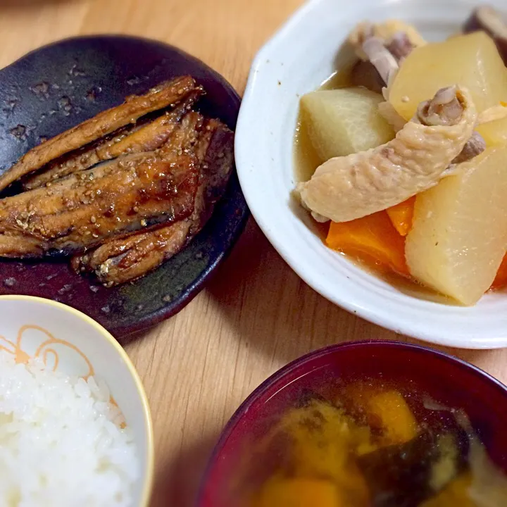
depth reading for the sliced carrot piece at x=370, y=241 (metres): 0.336
farther target (the surface at x=372, y=396, the surface at x=89, y=51): surface at x=89, y=51
estimated depth of the glazed fish fillet at x=116, y=144 (metres): 0.371
